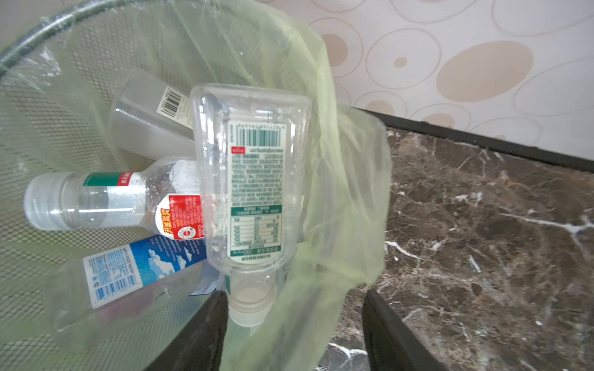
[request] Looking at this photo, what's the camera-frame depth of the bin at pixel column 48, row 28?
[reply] About 14.7 cm from the camera.
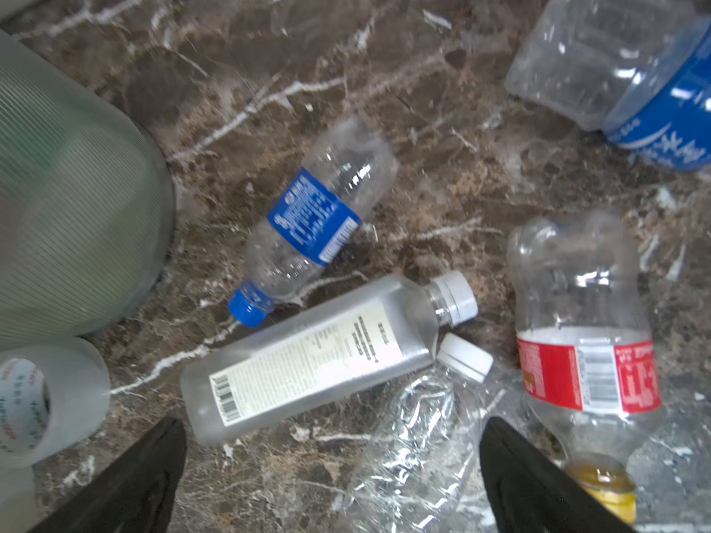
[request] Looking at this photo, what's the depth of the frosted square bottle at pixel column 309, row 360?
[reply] About 18.4 cm from the camera.
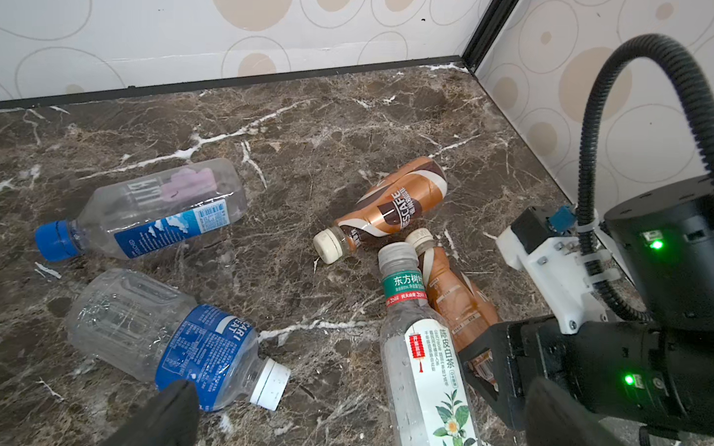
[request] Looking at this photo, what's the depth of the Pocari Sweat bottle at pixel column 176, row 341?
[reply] About 23.8 cm from the camera.
